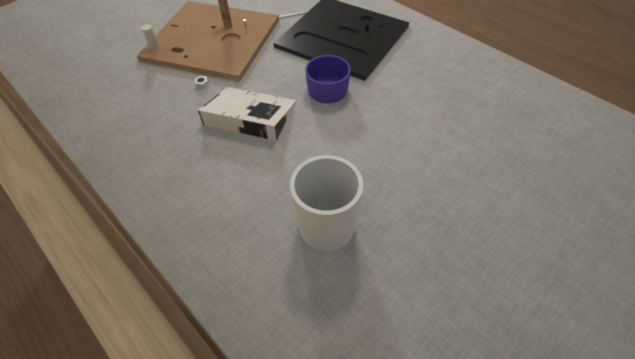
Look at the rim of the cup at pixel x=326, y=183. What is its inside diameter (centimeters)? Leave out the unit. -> 6.8
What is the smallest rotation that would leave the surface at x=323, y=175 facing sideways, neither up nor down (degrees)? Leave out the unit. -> 3
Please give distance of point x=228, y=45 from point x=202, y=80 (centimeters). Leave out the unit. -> 9.1
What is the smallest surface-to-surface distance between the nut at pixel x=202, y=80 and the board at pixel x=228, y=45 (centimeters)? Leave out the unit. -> 1.5
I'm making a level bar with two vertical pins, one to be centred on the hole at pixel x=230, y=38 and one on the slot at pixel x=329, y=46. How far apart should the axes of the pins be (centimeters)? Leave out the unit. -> 17.8
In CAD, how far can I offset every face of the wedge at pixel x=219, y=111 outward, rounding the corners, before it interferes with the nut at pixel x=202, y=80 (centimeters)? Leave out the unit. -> 3.2
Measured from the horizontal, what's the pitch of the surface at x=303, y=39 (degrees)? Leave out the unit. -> 1
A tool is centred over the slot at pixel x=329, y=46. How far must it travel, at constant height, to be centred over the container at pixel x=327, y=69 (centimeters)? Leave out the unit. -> 10.4
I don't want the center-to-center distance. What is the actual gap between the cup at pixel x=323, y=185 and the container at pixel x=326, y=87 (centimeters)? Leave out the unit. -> 18.1
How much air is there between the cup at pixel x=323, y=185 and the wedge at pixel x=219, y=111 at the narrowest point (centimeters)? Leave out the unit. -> 12.4
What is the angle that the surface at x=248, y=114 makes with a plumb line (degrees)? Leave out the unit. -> 71
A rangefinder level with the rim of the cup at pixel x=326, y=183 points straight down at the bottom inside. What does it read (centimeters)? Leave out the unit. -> 9.0
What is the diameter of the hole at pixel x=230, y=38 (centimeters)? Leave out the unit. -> 3.5
